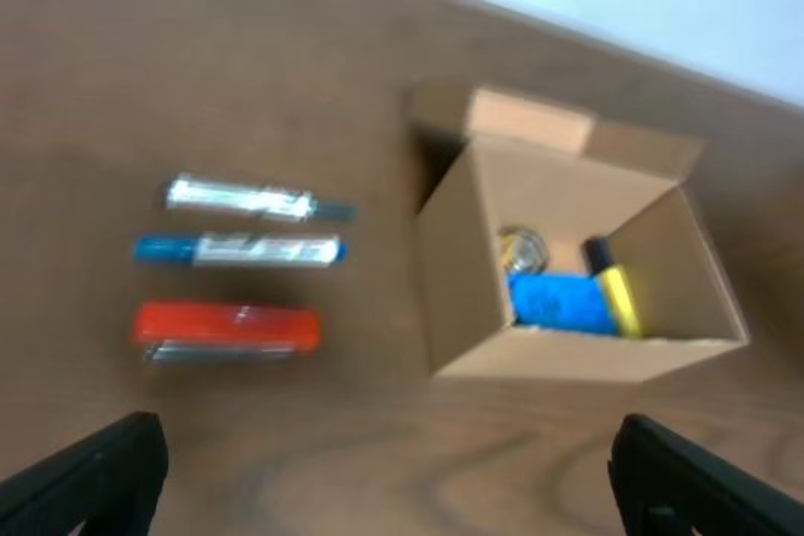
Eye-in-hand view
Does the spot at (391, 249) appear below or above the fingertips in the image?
above

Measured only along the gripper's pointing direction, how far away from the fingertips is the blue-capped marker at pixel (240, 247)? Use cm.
22.7

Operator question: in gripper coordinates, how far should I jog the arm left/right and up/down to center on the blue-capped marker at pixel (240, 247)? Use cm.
9.7 left; 5.8 down

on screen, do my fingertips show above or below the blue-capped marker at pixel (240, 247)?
below

